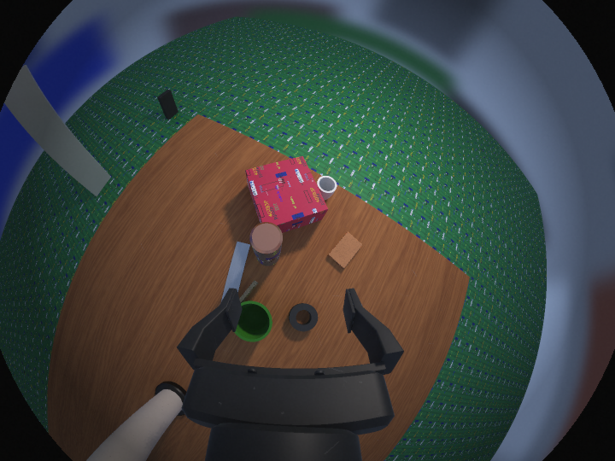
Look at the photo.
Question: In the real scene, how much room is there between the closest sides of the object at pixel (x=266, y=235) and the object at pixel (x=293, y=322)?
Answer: 9.9 cm

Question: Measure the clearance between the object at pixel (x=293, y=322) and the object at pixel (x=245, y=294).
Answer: 8.8 cm

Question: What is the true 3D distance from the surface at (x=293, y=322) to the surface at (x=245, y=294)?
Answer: 11.2 cm

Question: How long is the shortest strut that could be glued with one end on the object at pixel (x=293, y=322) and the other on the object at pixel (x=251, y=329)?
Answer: 3.7 cm

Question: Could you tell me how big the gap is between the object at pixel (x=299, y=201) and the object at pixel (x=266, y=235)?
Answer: 1.0 cm

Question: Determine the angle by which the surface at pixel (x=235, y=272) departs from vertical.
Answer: 90 degrees

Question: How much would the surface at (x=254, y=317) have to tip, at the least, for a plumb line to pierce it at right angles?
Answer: 0 degrees

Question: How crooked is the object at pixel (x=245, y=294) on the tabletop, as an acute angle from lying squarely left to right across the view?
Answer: 54 degrees

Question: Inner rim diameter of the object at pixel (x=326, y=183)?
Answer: 3.8 cm

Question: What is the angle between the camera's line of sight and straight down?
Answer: 21 degrees

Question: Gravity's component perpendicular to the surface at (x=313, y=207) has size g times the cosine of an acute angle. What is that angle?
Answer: 1 degree

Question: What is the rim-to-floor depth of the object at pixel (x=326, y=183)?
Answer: 4.7 cm

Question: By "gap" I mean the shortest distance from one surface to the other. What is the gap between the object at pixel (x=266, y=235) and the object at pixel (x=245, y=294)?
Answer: 3.8 cm

